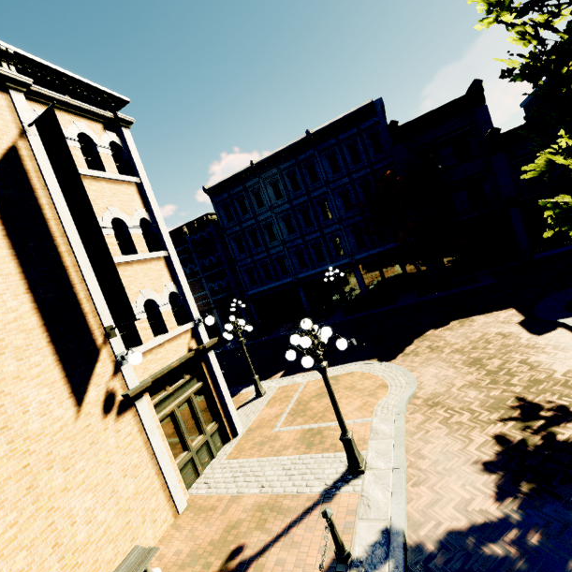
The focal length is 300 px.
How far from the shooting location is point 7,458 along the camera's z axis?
5199 millimetres

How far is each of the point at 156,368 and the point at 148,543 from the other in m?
3.87

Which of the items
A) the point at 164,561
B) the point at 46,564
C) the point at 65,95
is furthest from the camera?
the point at 65,95

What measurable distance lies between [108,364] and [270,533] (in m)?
5.12

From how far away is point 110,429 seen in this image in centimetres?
681

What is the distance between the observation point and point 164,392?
8596 mm

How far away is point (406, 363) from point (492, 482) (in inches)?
233

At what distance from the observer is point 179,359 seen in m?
9.06

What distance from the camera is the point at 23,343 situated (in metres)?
5.84

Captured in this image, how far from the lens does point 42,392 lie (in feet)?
19.3

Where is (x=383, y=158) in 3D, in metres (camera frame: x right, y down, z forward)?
(6.90, -9.05, 21.06)

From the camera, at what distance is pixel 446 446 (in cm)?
689

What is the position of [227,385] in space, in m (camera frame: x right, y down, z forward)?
(-3.15, 5.36, 16.37)

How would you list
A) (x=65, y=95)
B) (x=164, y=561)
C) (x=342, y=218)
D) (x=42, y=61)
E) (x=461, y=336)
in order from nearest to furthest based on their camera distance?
(x=164, y=561) < (x=42, y=61) < (x=65, y=95) < (x=461, y=336) < (x=342, y=218)

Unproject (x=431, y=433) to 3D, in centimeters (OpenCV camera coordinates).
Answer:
(359, 364, 743)

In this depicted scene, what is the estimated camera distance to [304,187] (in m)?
23.4

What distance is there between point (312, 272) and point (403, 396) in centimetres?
1598

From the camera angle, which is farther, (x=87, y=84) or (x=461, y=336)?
(x=461, y=336)

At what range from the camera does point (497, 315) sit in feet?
42.0

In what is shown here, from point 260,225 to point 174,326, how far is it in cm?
1752

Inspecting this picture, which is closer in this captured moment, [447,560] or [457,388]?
[447,560]

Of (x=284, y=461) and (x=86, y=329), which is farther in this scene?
(x=284, y=461)

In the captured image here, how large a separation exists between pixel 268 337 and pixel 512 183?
19.3 m
